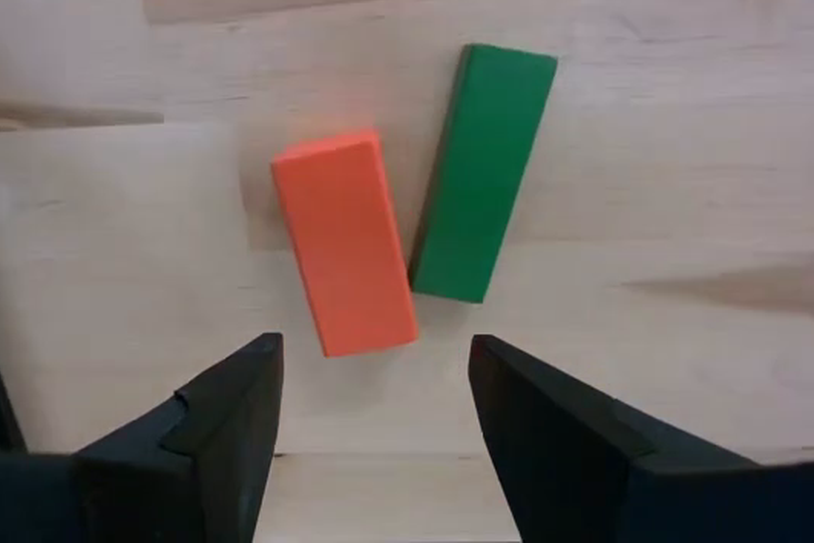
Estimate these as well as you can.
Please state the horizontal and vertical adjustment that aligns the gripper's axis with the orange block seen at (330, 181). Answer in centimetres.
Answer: 1.2 cm left, then 3.3 cm up
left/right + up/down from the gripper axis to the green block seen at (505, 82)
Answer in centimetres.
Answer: 3.6 cm right, then 5.8 cm up
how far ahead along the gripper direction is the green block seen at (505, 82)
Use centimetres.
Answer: 5.0 cm
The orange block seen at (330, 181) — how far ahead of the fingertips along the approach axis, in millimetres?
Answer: 33 mm
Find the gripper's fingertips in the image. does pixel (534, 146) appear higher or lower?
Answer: higher
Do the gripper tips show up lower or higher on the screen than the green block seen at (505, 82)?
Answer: lower
